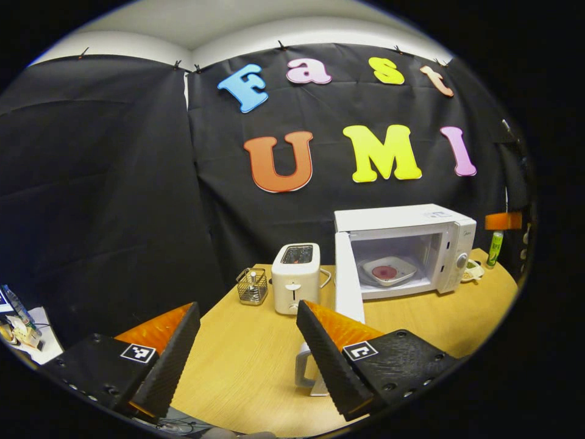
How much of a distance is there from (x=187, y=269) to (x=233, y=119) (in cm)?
83.6

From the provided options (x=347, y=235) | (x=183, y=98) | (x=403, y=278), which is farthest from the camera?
(x=183, y=98)

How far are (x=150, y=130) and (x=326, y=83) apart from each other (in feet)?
2.796

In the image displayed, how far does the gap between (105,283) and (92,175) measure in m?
0.461

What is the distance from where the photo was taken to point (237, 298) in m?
0.551

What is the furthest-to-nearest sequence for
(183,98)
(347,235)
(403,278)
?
1. (183,98)
2. (403,278)
3. (347,235)

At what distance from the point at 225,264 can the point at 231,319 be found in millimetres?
522

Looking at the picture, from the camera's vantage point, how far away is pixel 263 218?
2.807 ft

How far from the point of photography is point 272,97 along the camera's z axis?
0.762 meters

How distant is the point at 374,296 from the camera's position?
0.480m

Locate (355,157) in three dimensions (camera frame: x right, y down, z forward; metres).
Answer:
(0.284, -0.298, 0.780)

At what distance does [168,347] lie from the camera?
0.208 ft

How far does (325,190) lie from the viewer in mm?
819

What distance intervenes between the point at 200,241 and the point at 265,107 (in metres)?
0.785

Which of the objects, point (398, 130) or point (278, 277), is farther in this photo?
point (398, 130)

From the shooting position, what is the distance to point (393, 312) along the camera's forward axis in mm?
415

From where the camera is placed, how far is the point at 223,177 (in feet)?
2.720

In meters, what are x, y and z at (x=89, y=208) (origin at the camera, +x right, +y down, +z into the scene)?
(-0.682, -0.048, 0.390)

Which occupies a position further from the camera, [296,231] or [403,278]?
[296,231]

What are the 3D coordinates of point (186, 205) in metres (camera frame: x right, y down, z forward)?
(-0.458, -0.074, 0.753)

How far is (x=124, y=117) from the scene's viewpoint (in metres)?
0.461

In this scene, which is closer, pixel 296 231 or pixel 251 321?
pixel 251 321

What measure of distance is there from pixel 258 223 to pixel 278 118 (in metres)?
0.558
